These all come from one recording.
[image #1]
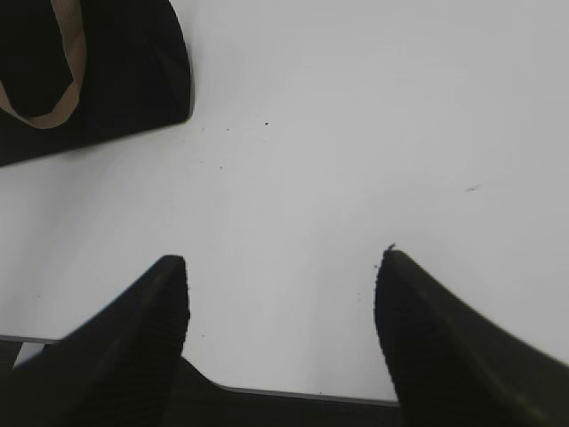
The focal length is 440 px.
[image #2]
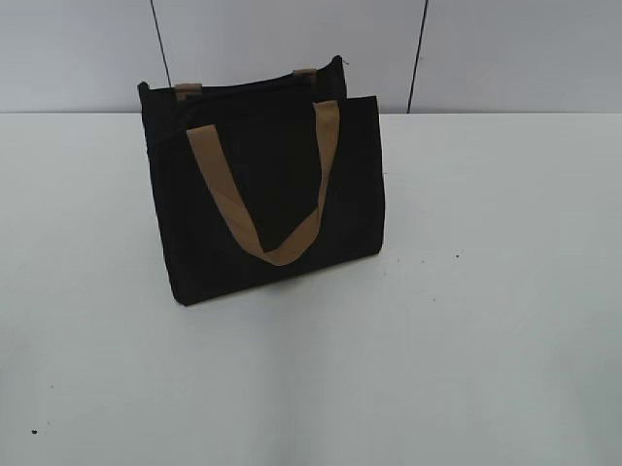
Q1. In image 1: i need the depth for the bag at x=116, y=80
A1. 448 millimeters

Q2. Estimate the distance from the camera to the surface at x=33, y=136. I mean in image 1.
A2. 469 millimeters

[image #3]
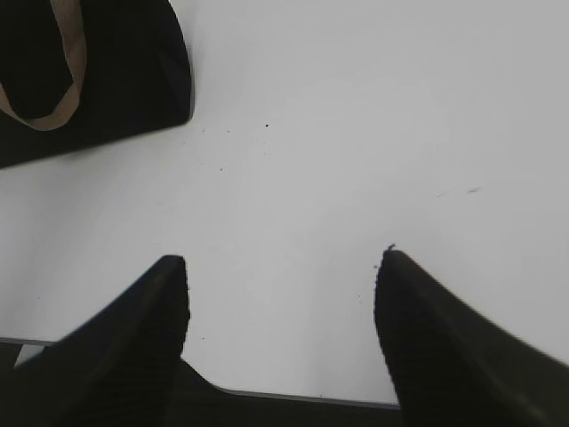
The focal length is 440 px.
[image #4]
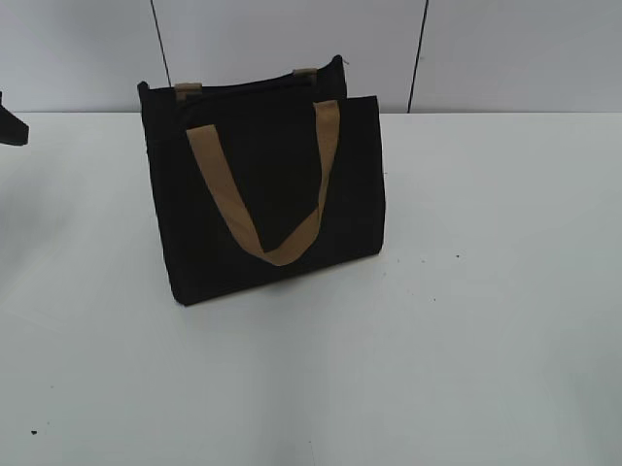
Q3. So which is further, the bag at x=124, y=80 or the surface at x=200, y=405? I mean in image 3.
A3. the bag at x=124, y=80

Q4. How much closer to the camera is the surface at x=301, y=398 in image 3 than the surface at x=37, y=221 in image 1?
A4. 122 millimeters

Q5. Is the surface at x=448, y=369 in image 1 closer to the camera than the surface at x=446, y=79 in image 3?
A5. yes

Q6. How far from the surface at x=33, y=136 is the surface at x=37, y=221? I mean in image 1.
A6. 101 millimeters

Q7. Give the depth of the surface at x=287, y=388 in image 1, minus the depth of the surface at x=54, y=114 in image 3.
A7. -134 millimeters

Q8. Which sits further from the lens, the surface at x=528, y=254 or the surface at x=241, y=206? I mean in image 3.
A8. the surface at x=241, y=206

